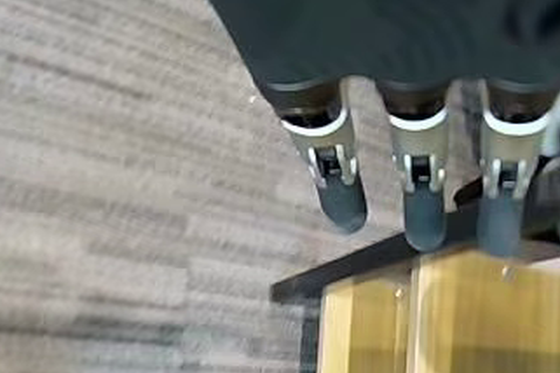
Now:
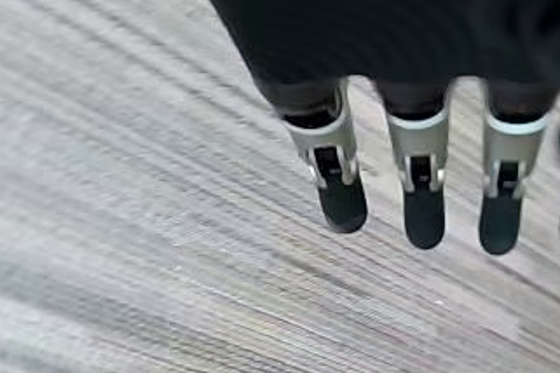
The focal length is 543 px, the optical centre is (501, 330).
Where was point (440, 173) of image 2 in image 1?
on the gripper
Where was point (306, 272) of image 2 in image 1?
[53, 80]
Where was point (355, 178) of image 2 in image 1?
on the gripper
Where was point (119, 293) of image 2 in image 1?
out of view
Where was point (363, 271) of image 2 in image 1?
[133, 73]
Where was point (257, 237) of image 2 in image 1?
out of view
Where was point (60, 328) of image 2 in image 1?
out of view
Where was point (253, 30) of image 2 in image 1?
on the gripper
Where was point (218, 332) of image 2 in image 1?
out of view
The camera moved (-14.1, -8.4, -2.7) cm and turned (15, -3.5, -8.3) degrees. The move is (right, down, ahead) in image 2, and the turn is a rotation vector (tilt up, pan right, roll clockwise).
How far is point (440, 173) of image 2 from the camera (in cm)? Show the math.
In image 1: it moves with the camera, so can't triangulate
Depth ≈ 17.1 cm
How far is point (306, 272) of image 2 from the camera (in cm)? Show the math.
In image 1: (53, 80)
Lens distortion: small
Corrected for the turn = (53, 80) rotated by (-15, 3.5, 8.3) degrees = (167, 193)
Parallax in x = 167 − 306 = -139 px
Pixels from centre = 167 − 501 = -334 px
Depth = (focal length × move right − pixels from centre × move ahead) ÷ parallax = (543 × (-14.1) − (-334) × (-2.7)) ÷ (-139) = (-7656.3 − 901.8) ÷ (-139) = -8558.1 ÷ (-139) = 61.6 cm
